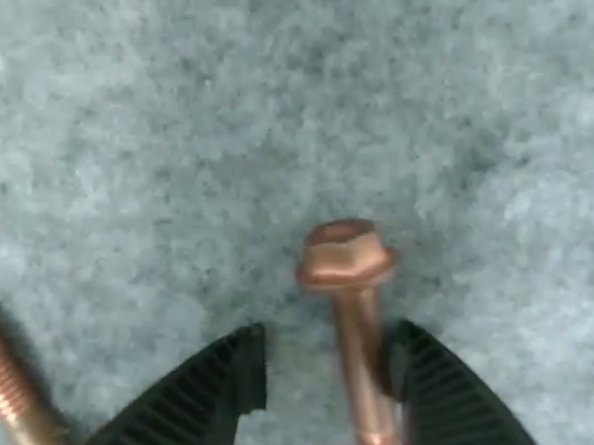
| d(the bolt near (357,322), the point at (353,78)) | 1.9 inches |
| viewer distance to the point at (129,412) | 3.7 inches |
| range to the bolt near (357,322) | 4.2 inches |
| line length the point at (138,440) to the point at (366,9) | 3.6 inches |
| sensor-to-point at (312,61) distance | 4.4 inches |
